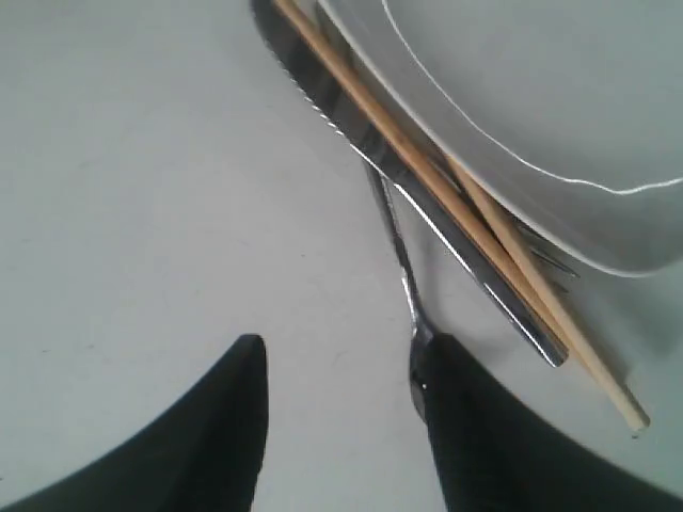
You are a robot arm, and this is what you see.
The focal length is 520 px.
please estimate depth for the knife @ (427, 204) 23.1 cm or so.
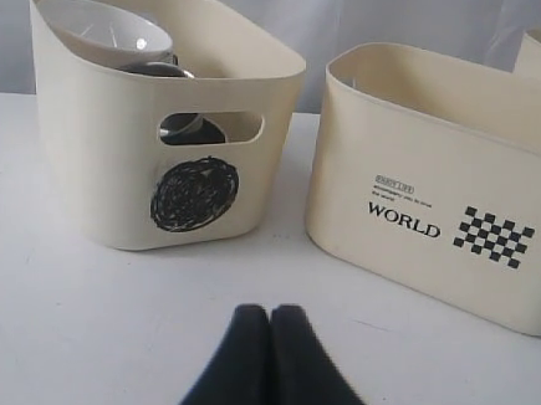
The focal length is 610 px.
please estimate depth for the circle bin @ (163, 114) 38.8 cm or so.
